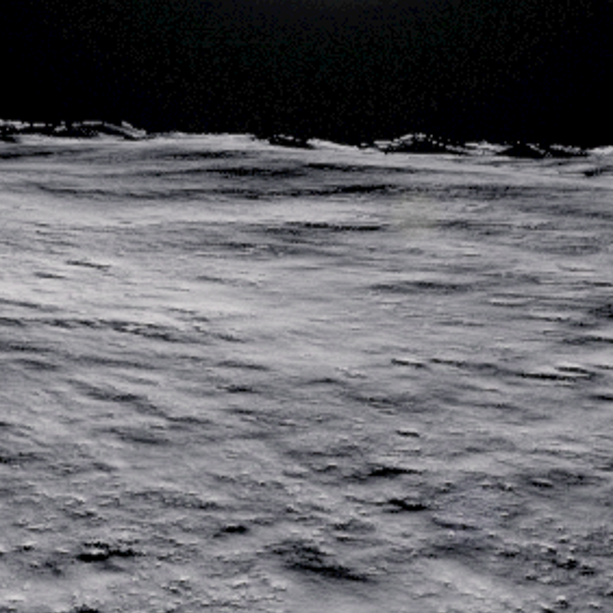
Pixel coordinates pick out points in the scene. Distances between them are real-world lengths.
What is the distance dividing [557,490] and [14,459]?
755cm

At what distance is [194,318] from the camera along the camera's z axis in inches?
758

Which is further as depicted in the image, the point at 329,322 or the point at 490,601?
the point at 329,322

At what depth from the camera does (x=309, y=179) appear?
227 feet

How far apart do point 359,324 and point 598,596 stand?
12.7m

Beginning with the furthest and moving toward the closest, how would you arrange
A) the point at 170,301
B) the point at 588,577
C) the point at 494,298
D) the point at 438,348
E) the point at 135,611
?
the point at 494,298 → the point at 170,301 → the point at 438,348 → the point at 588,577 → the point at 135,611

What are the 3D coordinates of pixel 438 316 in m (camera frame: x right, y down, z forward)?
(4.11, 0.30, 21.02)

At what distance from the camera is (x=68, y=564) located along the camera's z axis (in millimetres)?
7744

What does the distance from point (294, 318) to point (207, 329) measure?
2.94 m

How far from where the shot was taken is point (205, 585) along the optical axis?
7435mm

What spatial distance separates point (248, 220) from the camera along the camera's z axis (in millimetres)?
45064

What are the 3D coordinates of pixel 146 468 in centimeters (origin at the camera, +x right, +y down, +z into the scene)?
(-210, 224, 1005)

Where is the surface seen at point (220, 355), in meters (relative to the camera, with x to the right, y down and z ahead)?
(-1.75, 1.10, 15.84)

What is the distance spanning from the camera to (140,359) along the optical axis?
15.2m

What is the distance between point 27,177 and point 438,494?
204 feet

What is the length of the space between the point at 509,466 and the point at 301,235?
29.3m

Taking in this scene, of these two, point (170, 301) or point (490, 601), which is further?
point (170, 301)

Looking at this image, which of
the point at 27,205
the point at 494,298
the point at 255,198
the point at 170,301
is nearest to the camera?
the point at 170,301

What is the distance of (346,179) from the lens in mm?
69155

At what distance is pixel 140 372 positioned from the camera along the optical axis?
1432 centimetres

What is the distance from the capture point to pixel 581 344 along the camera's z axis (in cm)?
1804

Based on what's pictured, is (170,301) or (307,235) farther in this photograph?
(307,235)

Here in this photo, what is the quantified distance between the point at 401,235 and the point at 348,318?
20.0 metres
